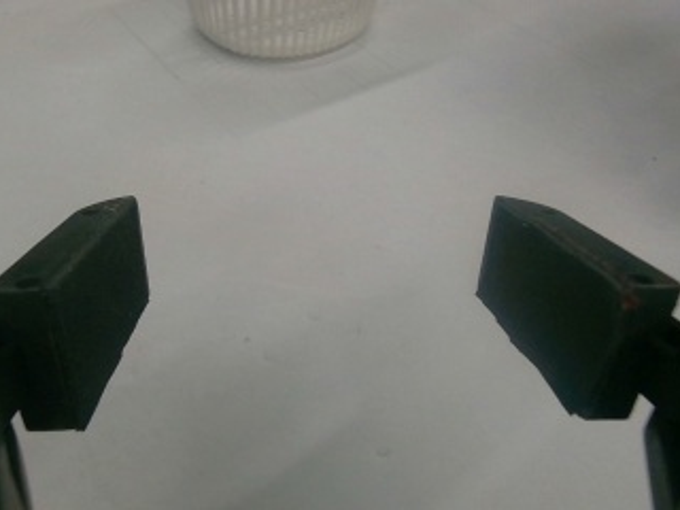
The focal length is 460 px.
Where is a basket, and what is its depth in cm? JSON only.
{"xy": [285, 26], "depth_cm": 27.2}
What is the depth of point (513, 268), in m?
0.088
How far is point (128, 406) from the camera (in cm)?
15.9
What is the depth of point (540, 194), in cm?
23.4
